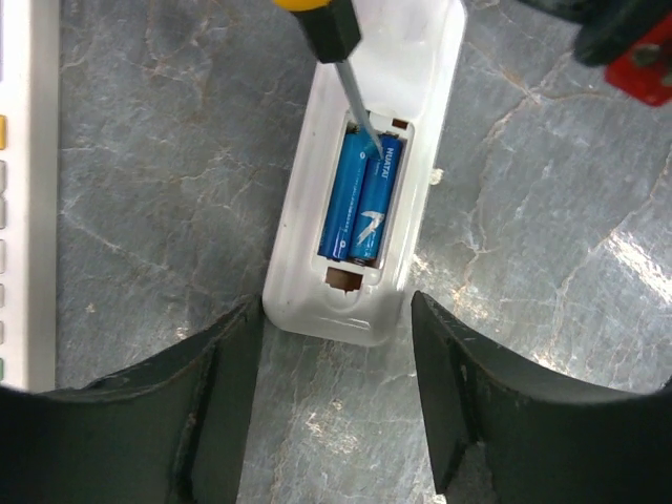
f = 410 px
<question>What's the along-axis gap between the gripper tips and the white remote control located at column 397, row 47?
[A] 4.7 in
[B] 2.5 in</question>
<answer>[B] 2.5 in</answer>
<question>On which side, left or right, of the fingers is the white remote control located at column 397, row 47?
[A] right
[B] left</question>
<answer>[A] right</answer>
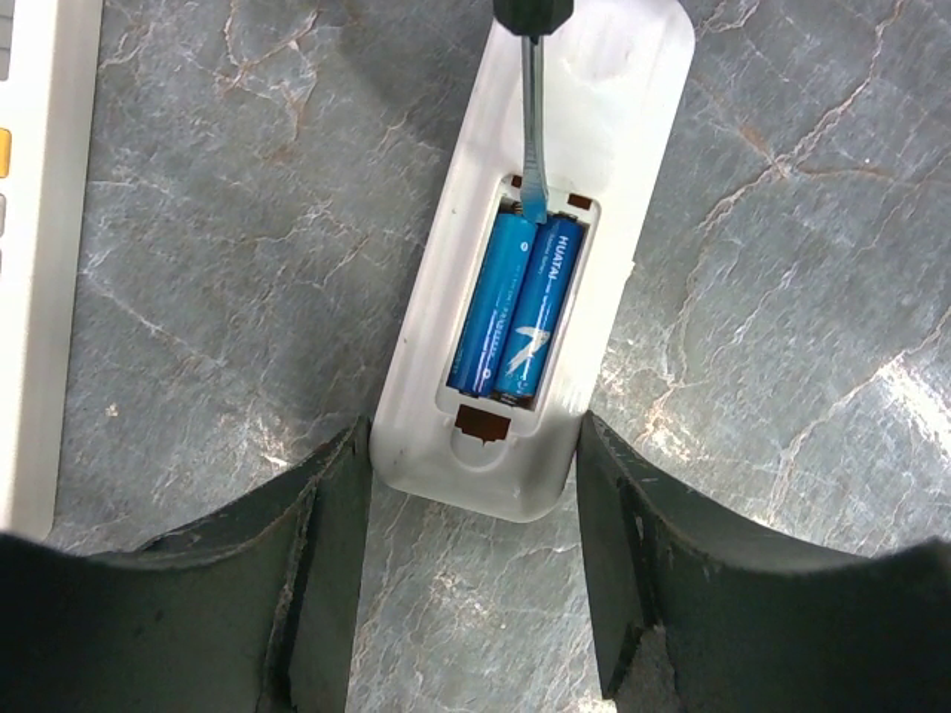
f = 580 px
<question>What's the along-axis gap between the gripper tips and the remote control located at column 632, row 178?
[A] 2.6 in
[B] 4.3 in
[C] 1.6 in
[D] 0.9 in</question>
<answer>[C] 1.6 in</answer>
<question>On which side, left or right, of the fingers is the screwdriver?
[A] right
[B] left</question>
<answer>[A] right</answer>
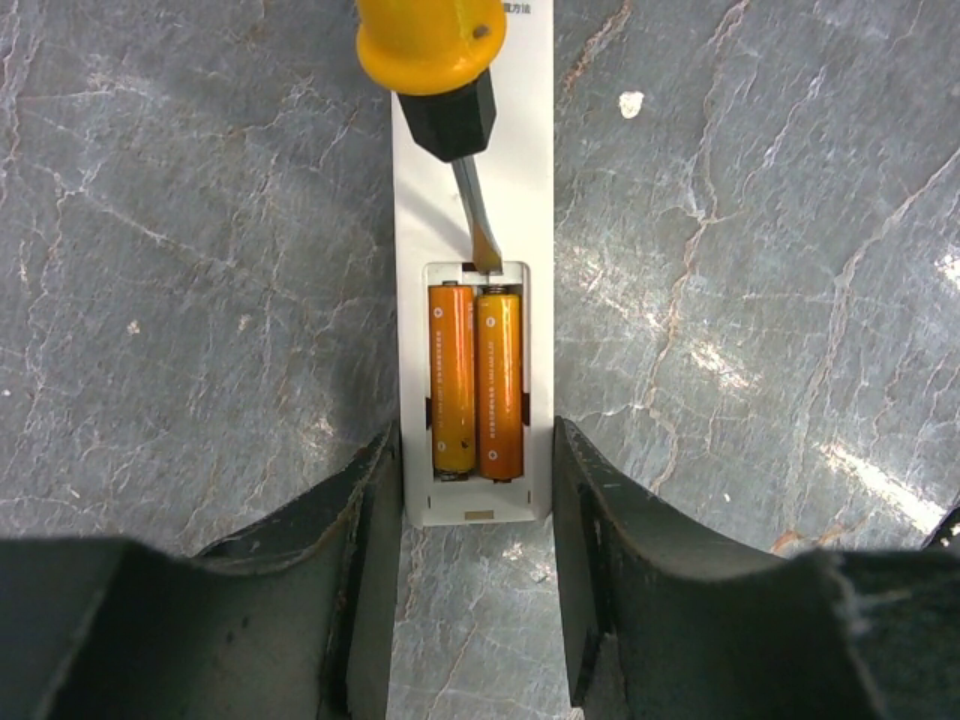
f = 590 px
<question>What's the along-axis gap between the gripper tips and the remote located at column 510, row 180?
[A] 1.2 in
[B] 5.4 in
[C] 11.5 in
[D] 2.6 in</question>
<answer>[A] 1.2 in</answer>
